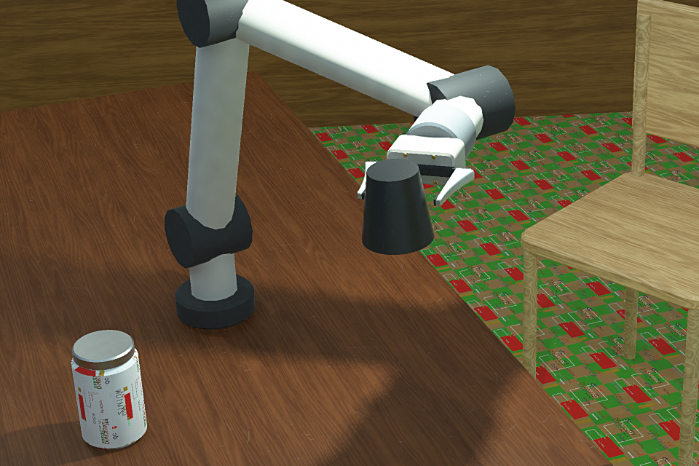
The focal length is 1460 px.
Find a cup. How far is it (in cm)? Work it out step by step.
Pixel: (395, 209)
Edge pixels: (398, 159), (398, 254)
Span in the image = 254 − 159 = 95 px
Physical span ≈ 10.4 cm
Depth = focal length × physical span / span in the image = 1460 × 10.4 / 95 = 159.8 cm
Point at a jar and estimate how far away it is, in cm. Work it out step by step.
Pixel: (108, 389)
Edge pixels: (101, 331), (116, 448)
Span in the image = √((116 − 101)² + (448 − 331)²) = 118 px
Physical span ≈ 14.6 cm
Depth = focal length × physical span / span in the image = 1460 × 14.6 / 118 = 180.6 cm
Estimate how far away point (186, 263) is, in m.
2.032
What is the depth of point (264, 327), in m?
2.062
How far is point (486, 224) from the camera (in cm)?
400.0
